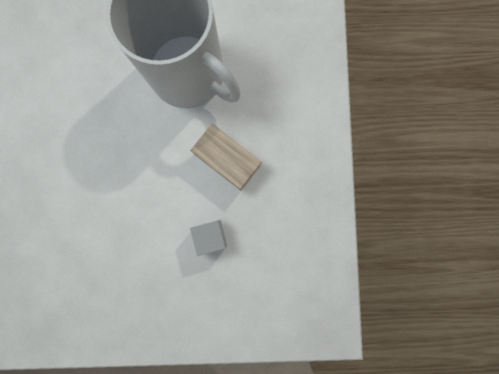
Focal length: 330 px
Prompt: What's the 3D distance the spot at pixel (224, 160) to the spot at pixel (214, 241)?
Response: ~8.3 centimeters

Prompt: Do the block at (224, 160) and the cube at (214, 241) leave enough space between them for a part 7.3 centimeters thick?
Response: no

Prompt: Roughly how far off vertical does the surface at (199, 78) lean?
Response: ~0 deg

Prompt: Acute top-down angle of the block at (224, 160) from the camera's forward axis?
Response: ~50 deg

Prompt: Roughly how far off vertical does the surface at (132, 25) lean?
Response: ~0 deg

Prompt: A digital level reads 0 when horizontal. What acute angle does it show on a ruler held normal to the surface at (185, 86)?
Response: ~0 deg

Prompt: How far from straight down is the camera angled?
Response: ~4 deg

